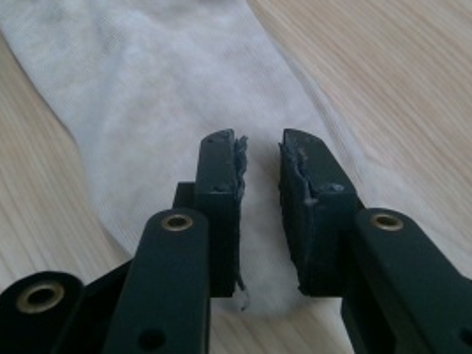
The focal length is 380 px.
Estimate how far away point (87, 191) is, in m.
0.137
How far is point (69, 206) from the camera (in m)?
0.138
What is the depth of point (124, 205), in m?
0.117
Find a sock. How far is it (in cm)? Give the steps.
Pixel: (147, 64)
Opposite edges: (108, 232), (299, 65)
Apparent size = sqrt((299 - 108)**2 + (232 - 65)**2) = 254 px
True size ~ 9.1 cm
Distance from the camera = focal length * true size / apparent size = 380 * 9.1 / 254 = 13.6 cm
